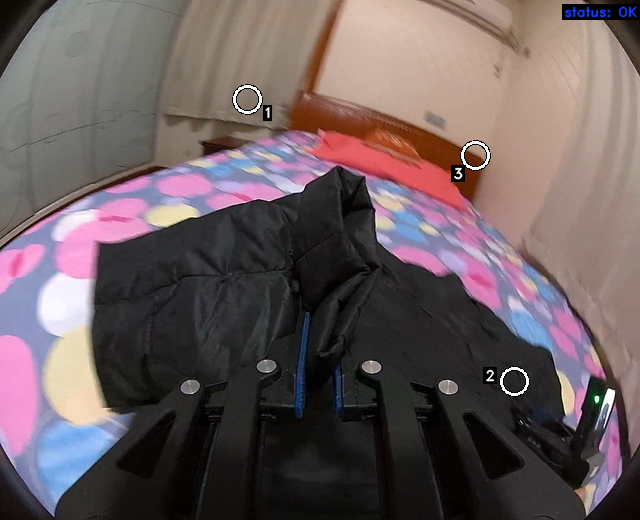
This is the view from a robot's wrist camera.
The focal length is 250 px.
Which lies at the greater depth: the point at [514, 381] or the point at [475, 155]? point at [475, 155]
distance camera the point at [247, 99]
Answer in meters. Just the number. 1.49
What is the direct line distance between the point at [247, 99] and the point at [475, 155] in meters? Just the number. 1.73
